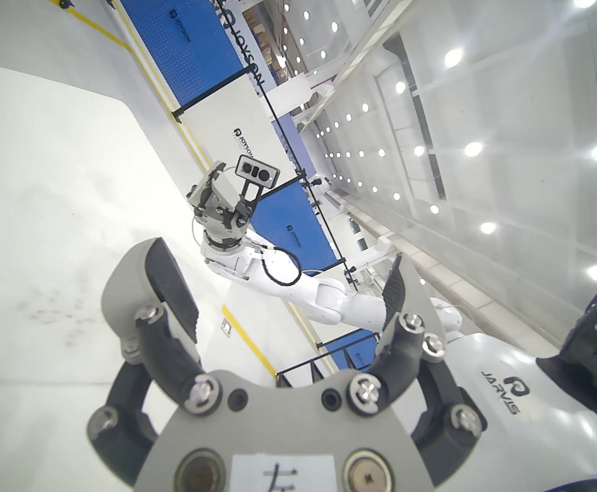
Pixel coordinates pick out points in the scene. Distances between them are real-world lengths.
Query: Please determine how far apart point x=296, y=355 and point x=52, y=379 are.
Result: 3.10 m
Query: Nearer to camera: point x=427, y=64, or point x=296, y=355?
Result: Point x=296, y=355
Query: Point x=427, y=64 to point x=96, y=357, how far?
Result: 6.43 m
